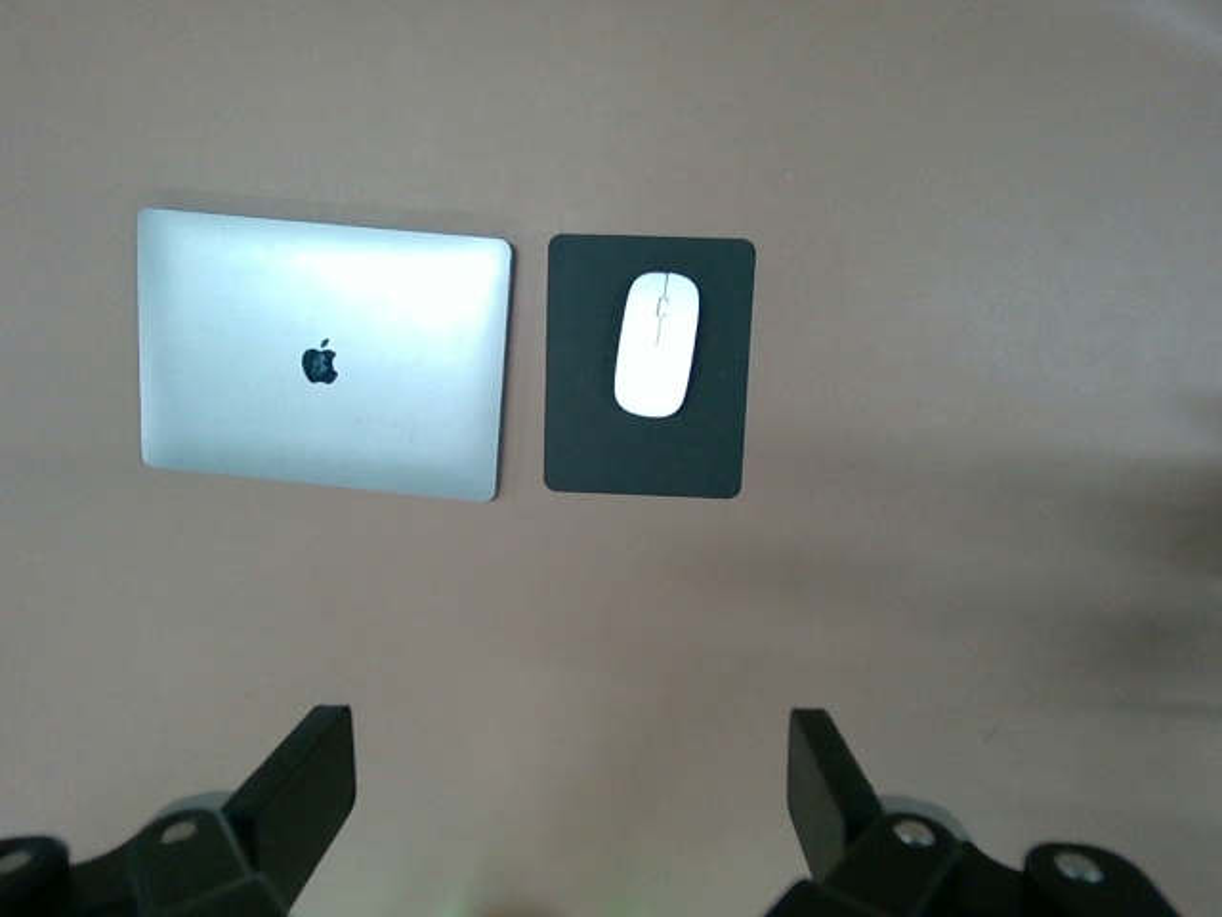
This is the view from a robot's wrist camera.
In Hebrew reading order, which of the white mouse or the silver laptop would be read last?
the silver laptop

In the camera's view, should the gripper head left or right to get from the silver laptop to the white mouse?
right

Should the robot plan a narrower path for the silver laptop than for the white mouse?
no

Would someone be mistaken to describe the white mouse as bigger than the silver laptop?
yes

